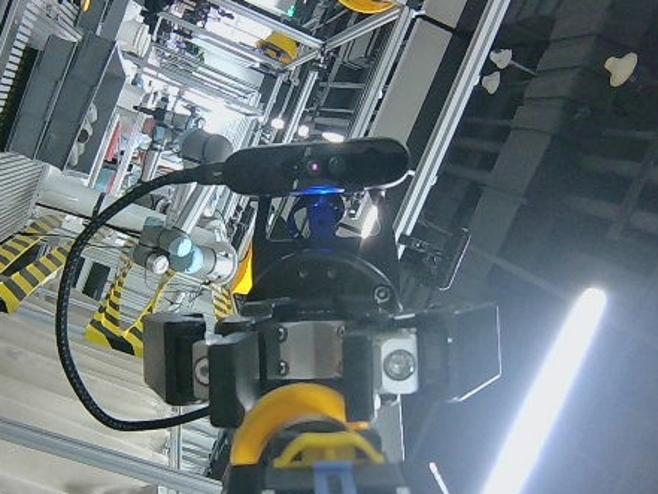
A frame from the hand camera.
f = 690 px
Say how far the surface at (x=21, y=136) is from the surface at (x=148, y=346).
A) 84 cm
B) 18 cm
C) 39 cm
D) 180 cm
D
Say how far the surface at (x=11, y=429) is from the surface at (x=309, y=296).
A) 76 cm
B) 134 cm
B
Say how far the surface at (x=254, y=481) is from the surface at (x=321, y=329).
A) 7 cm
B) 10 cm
B
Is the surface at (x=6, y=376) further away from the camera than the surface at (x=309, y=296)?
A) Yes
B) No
A
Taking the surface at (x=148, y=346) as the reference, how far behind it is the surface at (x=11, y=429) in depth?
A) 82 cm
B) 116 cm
B
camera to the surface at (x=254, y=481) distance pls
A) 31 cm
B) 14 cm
B
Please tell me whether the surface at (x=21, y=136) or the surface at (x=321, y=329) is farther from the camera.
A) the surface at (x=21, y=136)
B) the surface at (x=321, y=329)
A
